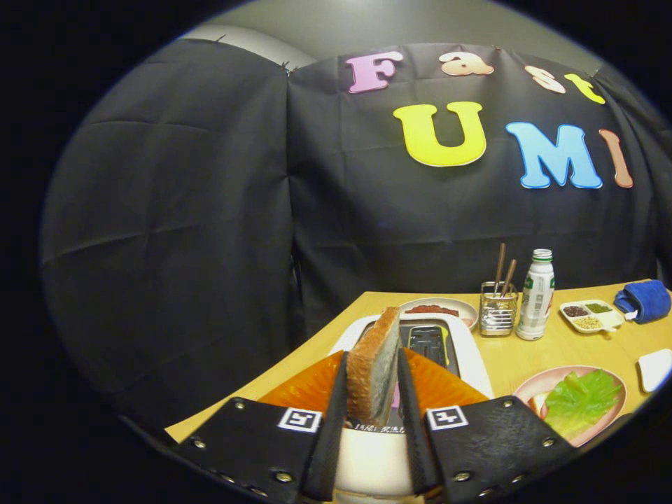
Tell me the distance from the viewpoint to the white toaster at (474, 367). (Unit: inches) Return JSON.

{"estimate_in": 4.5}

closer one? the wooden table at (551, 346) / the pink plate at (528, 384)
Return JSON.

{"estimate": "pink plate"}

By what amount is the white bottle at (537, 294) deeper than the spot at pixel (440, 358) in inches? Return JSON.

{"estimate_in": 5.4}

